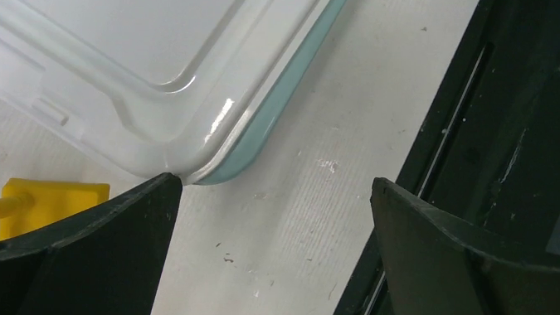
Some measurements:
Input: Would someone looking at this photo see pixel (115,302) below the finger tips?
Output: Yes
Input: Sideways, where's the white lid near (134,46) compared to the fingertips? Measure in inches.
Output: Left: 2 in
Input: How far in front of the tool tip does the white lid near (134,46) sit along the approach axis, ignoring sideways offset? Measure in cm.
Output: Around 4 cm
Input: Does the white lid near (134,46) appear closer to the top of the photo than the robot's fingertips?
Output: Yes
